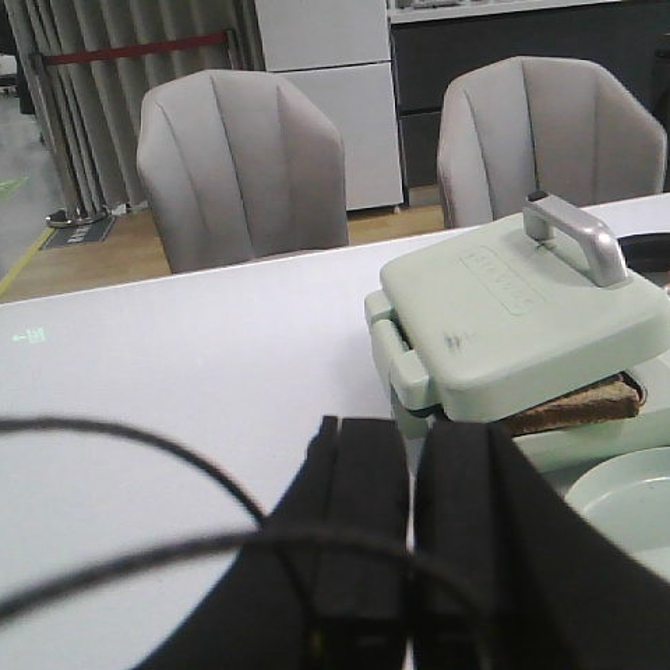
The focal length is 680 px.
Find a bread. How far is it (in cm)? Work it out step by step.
Pixel: (612, 398)
Edge pixels: (513, 414), (639, 393)
Size in pixels = √((639 − 513)² + (414 − 393)²) = 128 px
True size ≈ 8.1 cm
Distance = focal length × true size ÷ size in pixels = 680 × 8.1 ÷ 128 = 43.0 cm
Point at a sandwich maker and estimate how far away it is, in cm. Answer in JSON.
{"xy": [525, 307], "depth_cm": 48.0}
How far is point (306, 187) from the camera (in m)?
1.755
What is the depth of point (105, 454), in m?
0.560
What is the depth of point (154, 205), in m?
1.565
